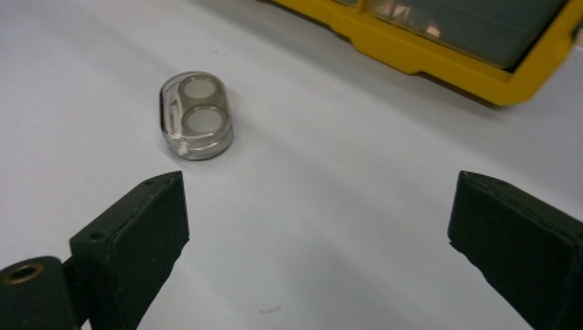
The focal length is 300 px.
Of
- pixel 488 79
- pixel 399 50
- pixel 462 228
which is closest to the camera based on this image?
pixel 462 228

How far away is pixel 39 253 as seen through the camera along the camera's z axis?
5.45 inches

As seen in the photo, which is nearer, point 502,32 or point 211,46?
point 502,32

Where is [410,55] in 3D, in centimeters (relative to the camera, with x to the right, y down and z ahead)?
(8.9, -8.1, 22.1)

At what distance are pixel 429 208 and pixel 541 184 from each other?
73 millimetres

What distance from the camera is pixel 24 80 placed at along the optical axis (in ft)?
0.698

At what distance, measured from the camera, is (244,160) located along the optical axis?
0.580 ft

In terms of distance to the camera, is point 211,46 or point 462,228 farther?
point 211,46

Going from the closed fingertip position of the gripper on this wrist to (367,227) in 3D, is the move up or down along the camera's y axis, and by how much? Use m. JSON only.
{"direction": "down", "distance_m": 0.026}

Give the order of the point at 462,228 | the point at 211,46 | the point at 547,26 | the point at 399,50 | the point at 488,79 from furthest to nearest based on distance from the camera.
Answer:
the point at 211,46
the point at 399,50
the point at 488,79
the point at 547,26
the point at 462,228

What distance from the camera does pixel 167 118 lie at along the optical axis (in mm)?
170

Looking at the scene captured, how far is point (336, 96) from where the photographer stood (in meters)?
0.214

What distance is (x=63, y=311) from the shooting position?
50 millimetres

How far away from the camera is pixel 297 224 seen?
0.153 m

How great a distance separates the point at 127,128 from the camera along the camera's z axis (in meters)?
0.188

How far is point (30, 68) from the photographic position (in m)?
0.222

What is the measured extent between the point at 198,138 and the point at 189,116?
0.059 ft

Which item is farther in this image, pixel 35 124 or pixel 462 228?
pixel 35 124

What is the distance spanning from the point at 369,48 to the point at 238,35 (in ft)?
0.368

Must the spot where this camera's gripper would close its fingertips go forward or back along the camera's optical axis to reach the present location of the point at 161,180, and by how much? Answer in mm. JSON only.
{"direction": "back", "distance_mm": 30}

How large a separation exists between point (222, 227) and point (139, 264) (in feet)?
0.275

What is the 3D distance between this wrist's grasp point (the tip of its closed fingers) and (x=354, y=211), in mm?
55

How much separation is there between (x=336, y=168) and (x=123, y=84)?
0.164 metres

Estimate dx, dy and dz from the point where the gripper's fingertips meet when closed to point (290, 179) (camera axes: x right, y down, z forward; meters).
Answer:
(-0.009, 0.002, 0.057)

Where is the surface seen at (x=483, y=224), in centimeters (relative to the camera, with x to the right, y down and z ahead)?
(5.1, 1.6, 7.8)

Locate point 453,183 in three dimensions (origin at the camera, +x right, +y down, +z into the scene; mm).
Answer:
(94, 11, 172)

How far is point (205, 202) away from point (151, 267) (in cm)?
8.8
